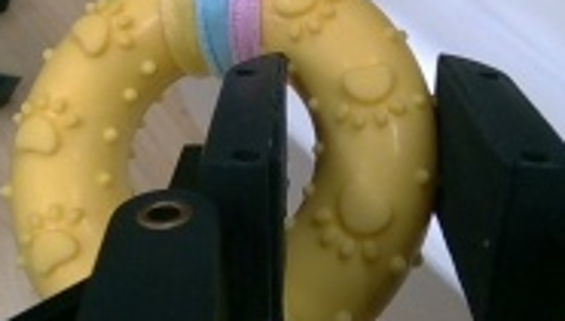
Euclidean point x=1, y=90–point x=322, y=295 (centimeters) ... 29.9
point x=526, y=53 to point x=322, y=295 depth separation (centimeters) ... 24.1
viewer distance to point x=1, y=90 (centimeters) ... 34.7
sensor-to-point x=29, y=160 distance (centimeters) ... 10.9
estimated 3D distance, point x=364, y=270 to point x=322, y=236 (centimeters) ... 0.8
